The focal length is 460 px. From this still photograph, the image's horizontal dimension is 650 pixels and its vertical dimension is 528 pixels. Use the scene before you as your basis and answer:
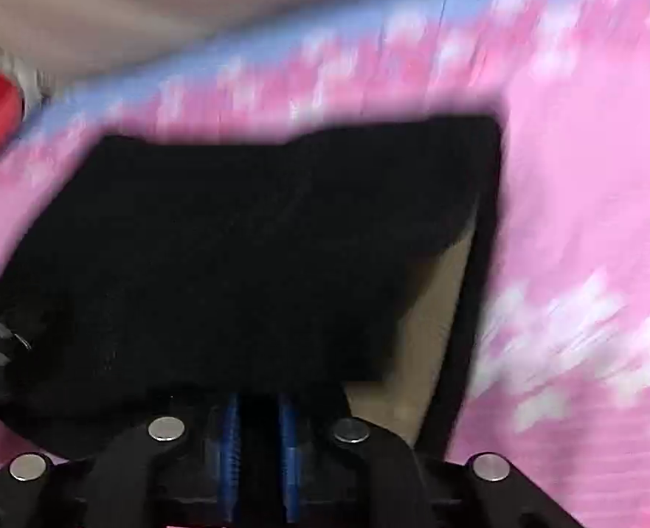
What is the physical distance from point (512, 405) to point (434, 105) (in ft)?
0.653

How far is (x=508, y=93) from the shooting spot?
25.7 cm

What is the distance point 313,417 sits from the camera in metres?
0.091

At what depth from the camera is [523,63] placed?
268 mm

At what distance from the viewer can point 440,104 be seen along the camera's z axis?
10.86 inches

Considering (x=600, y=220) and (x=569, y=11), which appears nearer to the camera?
(x=600, y=220)

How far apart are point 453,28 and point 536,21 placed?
0.072 meters

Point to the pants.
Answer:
(234, 260)

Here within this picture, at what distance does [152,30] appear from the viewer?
1.626ft

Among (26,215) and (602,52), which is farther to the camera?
(26,215)

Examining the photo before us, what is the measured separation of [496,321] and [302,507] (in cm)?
12.6

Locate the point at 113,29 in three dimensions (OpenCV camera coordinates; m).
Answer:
(-0.275, -0.312, 0.498)

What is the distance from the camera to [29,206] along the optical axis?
43.7 centimetres

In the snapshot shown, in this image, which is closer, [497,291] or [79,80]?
[497,291]

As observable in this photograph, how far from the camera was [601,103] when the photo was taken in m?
0.222

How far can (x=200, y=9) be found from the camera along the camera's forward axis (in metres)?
0.452

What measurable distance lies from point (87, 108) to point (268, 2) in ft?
1.116

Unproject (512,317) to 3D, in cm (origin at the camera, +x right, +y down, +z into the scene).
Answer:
(7.5, 2.2, 16.9)
